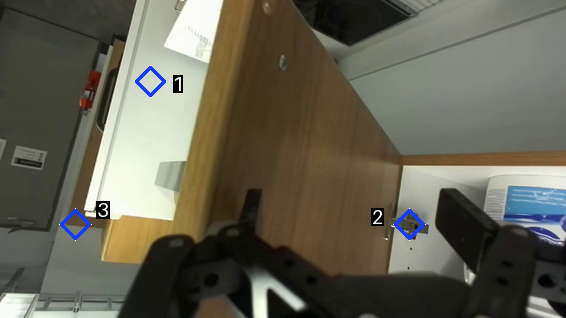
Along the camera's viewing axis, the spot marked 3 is 3.01 metres out.
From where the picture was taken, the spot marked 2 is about 0.54 metres away.
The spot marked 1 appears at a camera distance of 1.57 metres.
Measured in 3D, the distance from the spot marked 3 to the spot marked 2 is 3.31 metres.
